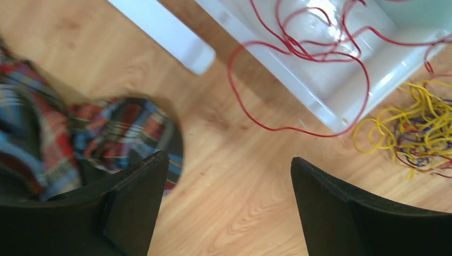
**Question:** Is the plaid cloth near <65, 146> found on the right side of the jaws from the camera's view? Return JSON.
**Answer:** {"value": false}

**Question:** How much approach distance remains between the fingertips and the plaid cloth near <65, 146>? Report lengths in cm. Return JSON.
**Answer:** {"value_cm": 4.1}

